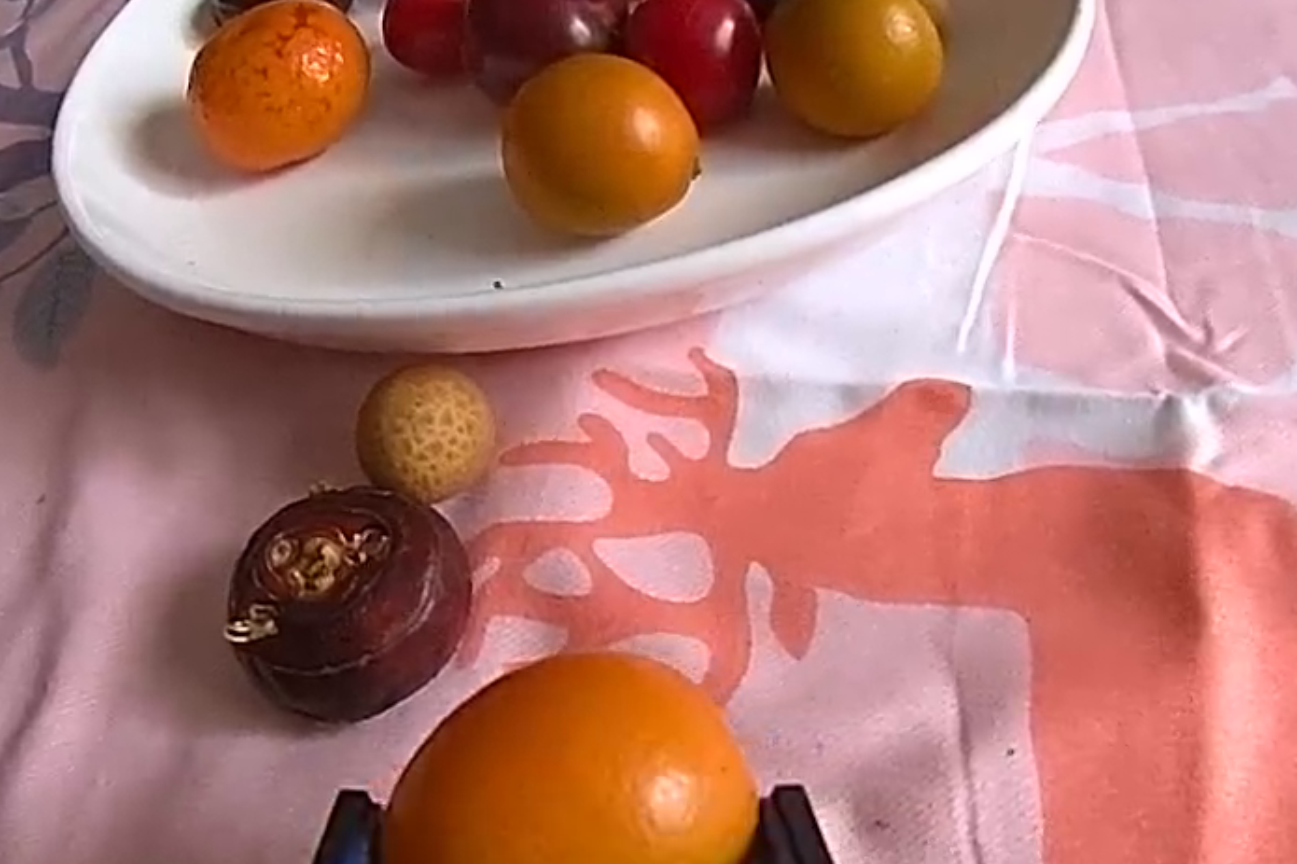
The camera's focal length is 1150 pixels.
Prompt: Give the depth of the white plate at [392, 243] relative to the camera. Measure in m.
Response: 0.241

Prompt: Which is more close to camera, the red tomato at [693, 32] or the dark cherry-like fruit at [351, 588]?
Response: dark cherry-like fruit

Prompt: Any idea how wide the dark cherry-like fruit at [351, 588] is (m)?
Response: 0.039

